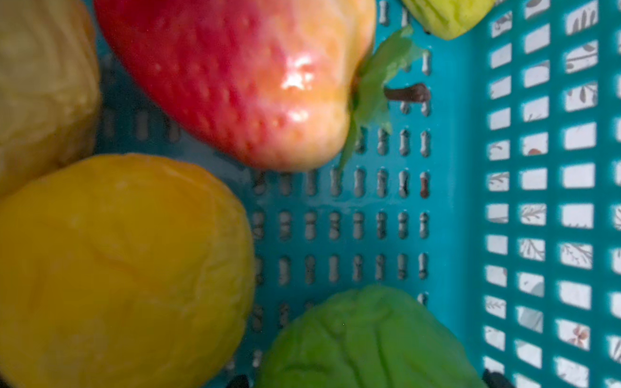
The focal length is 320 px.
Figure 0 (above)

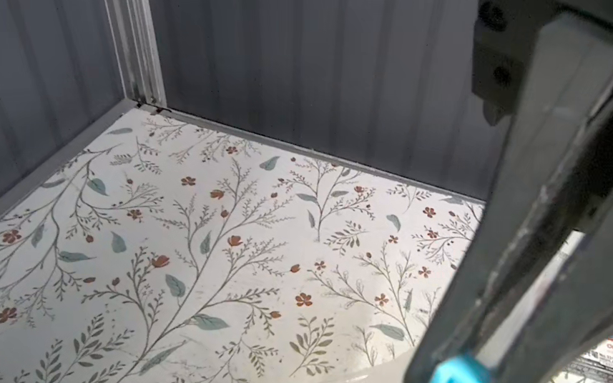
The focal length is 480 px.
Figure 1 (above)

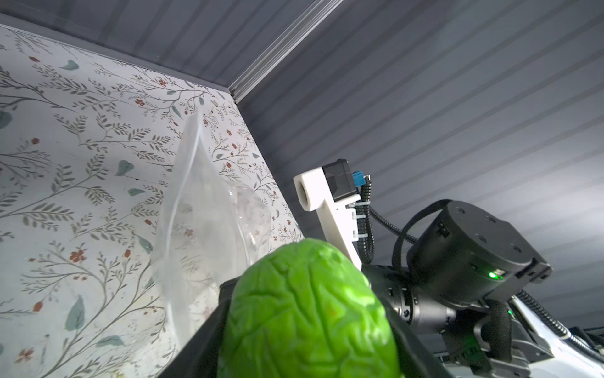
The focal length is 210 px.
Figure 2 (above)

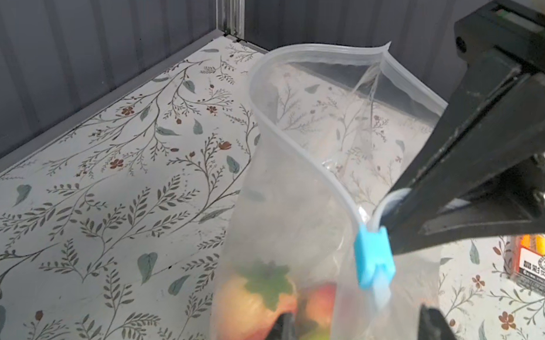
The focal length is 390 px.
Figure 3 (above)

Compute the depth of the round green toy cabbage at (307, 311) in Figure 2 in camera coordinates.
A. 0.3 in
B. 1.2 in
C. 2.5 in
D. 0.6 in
C
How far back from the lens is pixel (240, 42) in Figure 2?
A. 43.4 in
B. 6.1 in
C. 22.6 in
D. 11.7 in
C
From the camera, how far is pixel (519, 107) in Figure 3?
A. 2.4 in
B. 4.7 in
B
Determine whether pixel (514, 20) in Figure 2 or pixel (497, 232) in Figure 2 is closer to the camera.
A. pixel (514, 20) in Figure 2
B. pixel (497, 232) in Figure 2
B
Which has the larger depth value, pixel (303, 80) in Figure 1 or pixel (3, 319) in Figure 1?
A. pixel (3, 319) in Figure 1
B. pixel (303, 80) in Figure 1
B
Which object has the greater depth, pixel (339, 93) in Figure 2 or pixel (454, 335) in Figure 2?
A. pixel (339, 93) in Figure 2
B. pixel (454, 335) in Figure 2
A
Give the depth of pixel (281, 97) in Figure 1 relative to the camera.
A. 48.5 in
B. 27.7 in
B
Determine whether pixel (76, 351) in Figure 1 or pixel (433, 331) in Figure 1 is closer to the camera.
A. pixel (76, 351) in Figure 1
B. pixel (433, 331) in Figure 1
B
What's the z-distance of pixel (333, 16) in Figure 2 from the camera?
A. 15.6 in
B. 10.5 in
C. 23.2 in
C
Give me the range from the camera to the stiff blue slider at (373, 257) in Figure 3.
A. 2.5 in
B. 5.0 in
B
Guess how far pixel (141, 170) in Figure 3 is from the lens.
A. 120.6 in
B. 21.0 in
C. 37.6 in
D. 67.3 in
B
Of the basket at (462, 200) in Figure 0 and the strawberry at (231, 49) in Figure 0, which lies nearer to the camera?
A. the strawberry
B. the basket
A
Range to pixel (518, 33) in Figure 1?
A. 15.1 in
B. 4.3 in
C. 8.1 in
B
